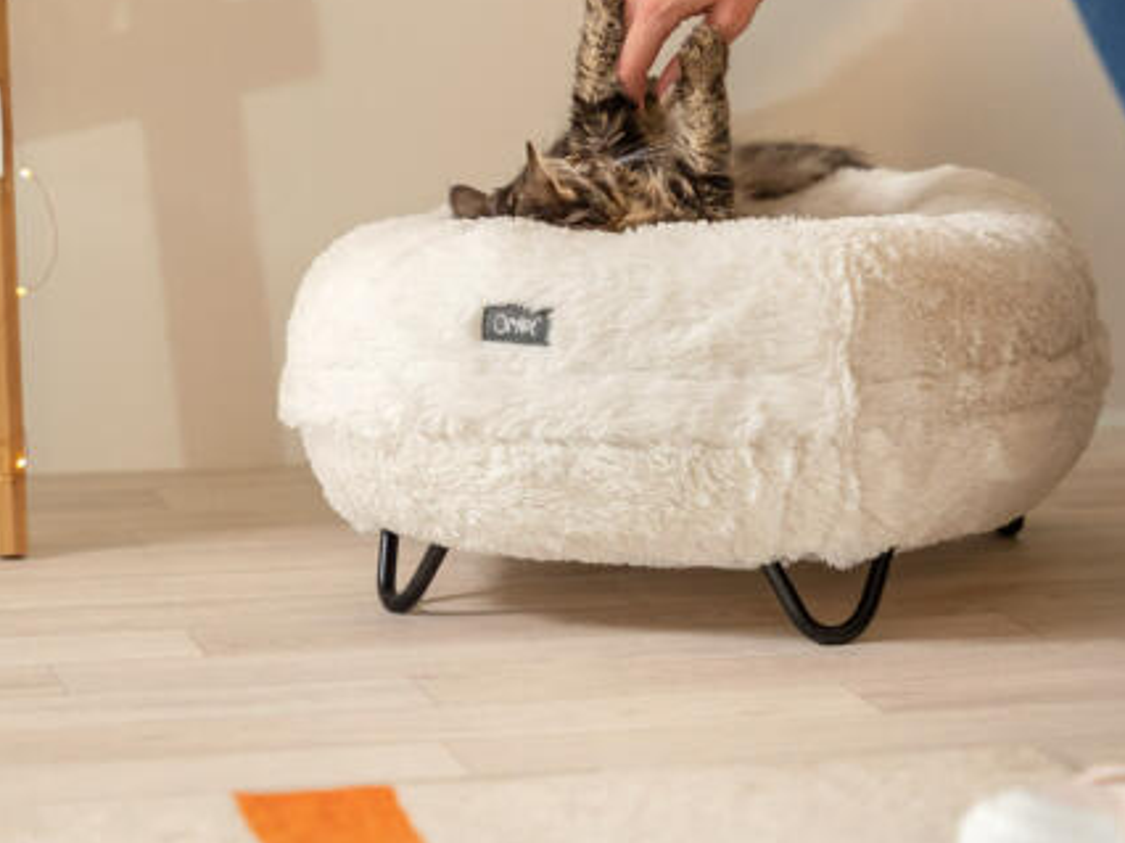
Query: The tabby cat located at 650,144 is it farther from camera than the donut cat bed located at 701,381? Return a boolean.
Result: true
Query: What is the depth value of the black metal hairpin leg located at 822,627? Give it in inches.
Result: Roughly 68.3 in.
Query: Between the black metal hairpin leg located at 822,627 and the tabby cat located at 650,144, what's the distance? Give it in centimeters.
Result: Approximately 46.6 cm.
